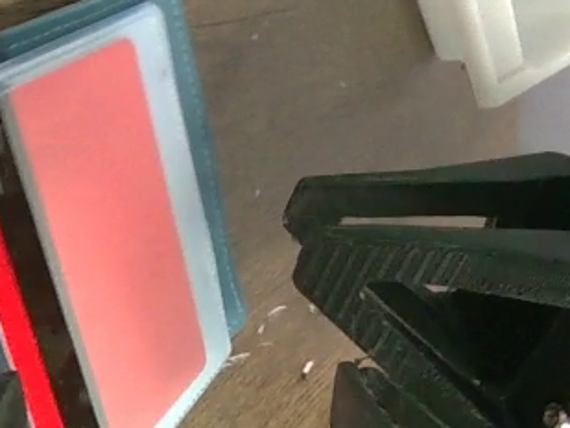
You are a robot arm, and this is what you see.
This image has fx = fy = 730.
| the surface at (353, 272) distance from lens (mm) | 167 |
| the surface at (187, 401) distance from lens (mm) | 181 |
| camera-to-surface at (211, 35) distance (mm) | 204 |
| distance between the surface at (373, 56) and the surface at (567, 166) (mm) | 134 |
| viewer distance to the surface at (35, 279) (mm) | 131 |
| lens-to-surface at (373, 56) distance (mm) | 319 |
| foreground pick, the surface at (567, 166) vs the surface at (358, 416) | surface at (358, 416) |
